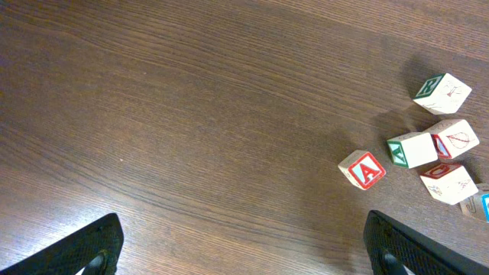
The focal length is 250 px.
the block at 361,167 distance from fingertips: 0.200 meters
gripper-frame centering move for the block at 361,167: 0.120 meters right, 0.067 meters down
